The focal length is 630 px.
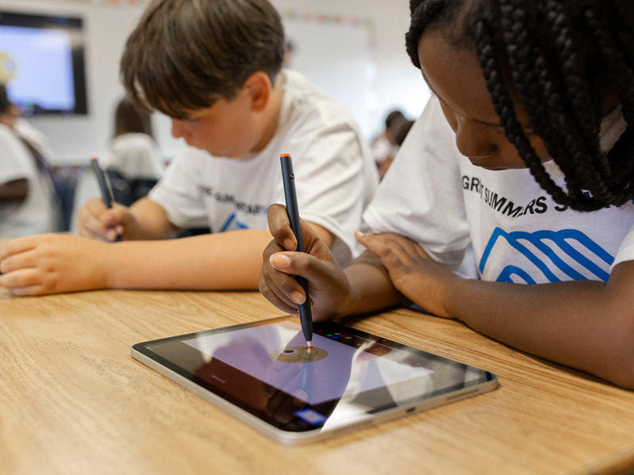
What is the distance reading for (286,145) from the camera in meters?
1.10

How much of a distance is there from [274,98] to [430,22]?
0.64 m

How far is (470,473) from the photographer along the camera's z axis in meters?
0.34

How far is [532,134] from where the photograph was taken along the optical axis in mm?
496

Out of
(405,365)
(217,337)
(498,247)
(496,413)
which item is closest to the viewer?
(496,413)

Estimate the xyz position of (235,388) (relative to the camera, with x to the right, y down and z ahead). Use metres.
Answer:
(-0.06, 0.11, 0.46)

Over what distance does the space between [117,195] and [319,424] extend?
1.86 m

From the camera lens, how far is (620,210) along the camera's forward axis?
2.03 feet

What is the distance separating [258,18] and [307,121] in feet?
0.62

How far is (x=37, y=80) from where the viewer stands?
3.87m

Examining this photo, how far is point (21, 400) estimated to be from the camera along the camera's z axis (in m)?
0.46

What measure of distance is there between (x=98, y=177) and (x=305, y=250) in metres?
0.56

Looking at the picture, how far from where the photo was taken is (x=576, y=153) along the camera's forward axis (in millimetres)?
484

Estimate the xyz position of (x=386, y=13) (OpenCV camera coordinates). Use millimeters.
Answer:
(585, -1901, 5279)

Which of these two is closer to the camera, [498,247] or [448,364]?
[448,364]

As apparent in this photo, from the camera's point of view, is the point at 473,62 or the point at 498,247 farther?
the point at 498,247

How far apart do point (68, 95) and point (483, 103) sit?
12.9 feet

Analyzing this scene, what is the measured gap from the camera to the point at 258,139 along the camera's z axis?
1.13 m

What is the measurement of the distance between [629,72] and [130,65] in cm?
79

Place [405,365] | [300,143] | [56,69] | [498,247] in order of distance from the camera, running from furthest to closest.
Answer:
[56,69] > [300,143] > [498,247] > [405,365]

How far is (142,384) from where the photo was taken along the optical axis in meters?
0.48

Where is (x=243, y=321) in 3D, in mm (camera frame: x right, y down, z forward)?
(-81, 92, 688)

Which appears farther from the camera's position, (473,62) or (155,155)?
(155,155)
